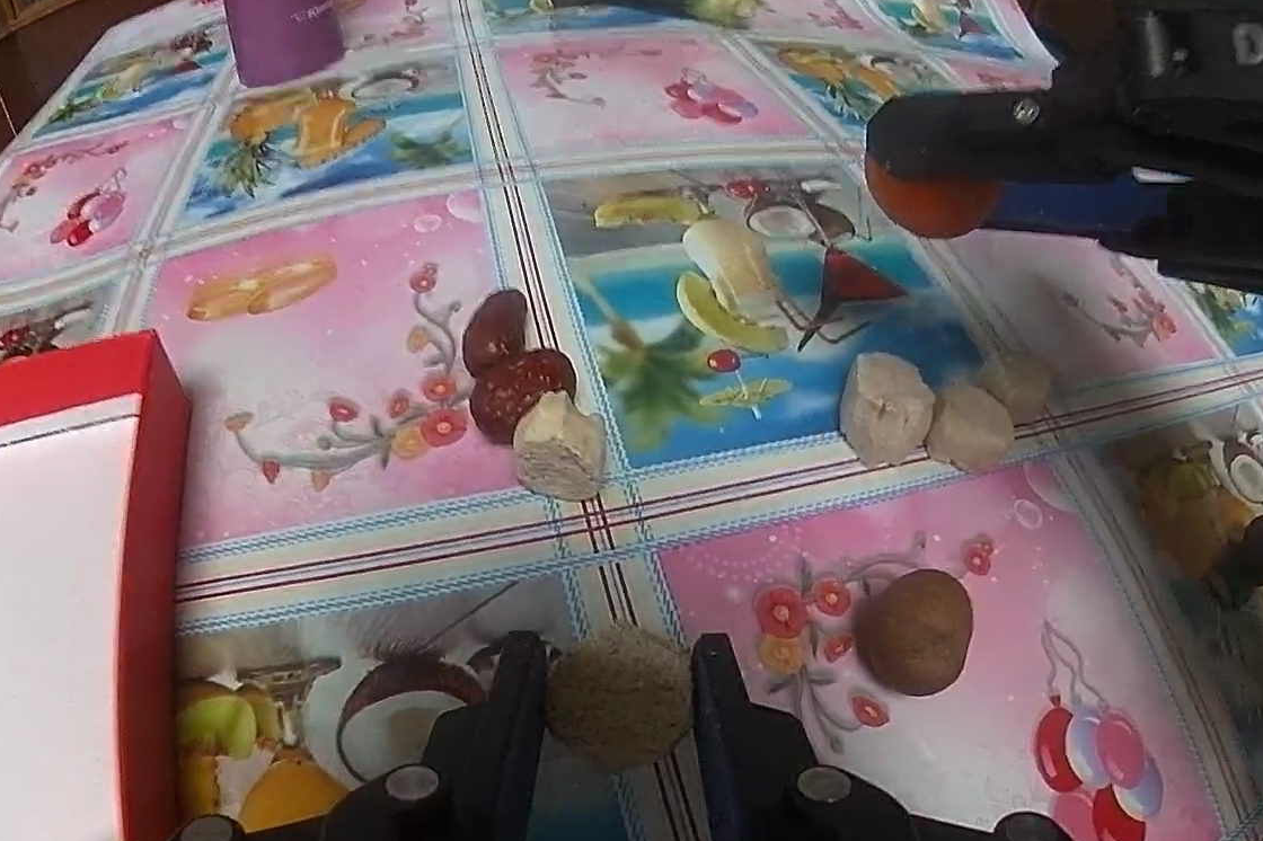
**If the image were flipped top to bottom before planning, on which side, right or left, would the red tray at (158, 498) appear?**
left

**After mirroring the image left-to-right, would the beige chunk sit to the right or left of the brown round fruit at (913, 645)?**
right

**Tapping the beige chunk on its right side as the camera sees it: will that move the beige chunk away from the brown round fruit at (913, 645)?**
yes

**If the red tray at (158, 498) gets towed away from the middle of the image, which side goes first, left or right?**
left

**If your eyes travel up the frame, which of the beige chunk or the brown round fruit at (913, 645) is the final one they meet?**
the beige chunk

